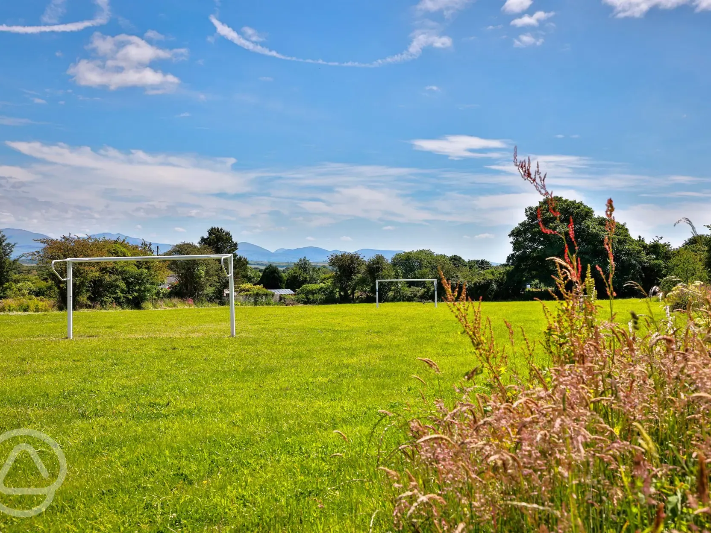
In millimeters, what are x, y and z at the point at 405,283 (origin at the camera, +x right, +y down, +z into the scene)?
(3904, 1370, 38128)

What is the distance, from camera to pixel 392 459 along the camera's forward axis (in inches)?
140

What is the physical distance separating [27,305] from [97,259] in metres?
13.8

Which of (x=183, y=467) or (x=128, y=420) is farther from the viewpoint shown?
(x=128, y=420)

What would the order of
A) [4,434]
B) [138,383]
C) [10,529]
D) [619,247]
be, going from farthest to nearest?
[619,247] > [138,383] > [4,434] > [10,529]

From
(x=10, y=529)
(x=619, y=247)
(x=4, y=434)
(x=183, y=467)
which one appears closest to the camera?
(x=10, y=529)

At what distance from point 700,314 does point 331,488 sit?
369 centimetres

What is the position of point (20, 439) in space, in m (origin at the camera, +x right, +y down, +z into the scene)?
(-3.43, 1.77, 4.97)

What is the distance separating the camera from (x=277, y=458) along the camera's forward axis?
164 inches

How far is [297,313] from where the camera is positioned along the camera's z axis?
21.9 meters

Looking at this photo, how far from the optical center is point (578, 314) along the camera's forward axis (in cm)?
275

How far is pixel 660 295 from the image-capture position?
3209 millimetres

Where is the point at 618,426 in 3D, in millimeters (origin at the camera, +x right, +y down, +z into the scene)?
(1179, 718, 2180)

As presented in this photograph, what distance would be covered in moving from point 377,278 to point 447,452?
34.6 m

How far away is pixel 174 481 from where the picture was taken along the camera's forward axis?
384 centimetres

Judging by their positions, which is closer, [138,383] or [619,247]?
[138,383]

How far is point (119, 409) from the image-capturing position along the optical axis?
5.90 meters

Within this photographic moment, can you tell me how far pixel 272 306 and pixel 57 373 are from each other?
78.8 ft

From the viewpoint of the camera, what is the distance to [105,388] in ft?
23.0

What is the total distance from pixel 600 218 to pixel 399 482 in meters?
38.9

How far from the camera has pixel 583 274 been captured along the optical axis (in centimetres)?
2721

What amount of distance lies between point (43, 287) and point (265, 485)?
28.4m

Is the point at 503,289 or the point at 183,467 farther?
the point at 503,289
